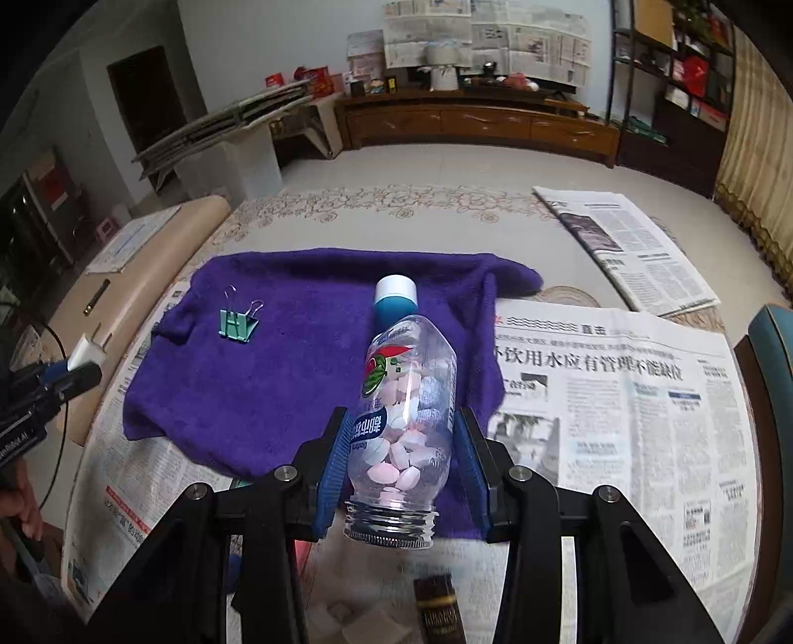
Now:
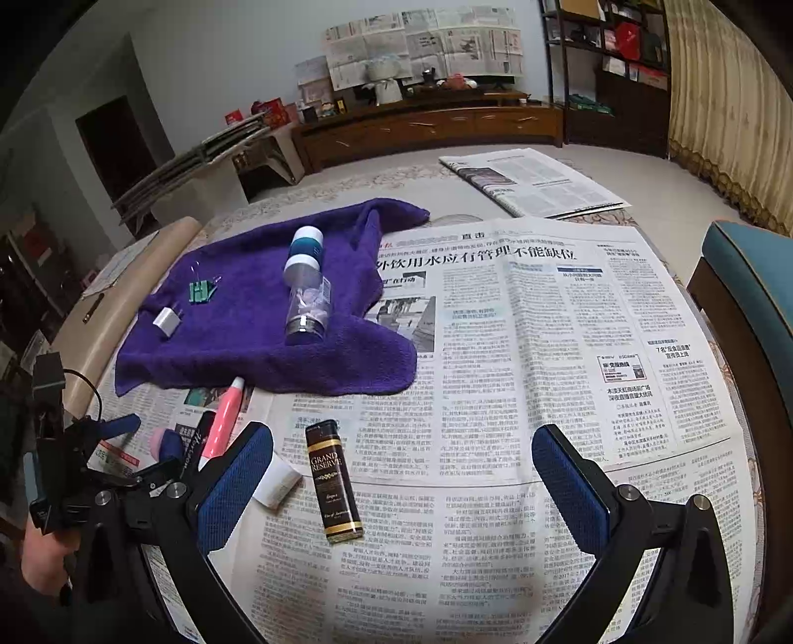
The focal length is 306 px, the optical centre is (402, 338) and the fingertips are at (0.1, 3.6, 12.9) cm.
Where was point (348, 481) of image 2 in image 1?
[463, 632]
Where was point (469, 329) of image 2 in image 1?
[591, 469]
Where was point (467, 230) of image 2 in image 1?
[587, 319]
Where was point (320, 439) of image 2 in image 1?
[435, 594]
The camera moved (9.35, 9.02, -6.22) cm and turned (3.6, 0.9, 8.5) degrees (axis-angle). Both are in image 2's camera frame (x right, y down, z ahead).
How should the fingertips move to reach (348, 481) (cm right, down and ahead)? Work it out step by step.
Match in image 1: (463, 632)
Lens distortion: too large to triangulate
Depth: about 16.8 cm
Right of the camera: about -3.2 cm
Down from the camera: about 8.6 cm
From the fingertips = (right, down, depth) - fingertips = (-3.2, 8.6, 16.8) - (0.1, 3.6, 12.9) = (-3.3, 5.0, 3.9) cm
Between the fingers? no
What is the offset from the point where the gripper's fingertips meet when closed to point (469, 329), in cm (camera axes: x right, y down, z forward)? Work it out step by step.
Match in image 1: (591, 469)
Lens distortion: too large to triangulate
Depth: about 23.1 cm
Right of the camera = (x - centre x) * depth / focal length = (469 - 402) * 23.1 / 306 = 5.1 cm
Down from the camera = (y - centre y) * depth / focal length = (329 - 338) * 23.1 / 306 = -0.7 cm
From the fingertips = (right, down, depth) - fingertips = (5.1, -0.7, 23.1) - (0.1, 3.6, 12.9) = (5.0, -4.3, 10.2) cm
Between the fingers? no
